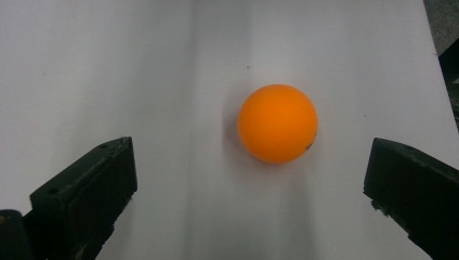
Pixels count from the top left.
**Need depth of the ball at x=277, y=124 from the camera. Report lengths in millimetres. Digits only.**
107

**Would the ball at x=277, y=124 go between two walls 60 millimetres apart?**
yes

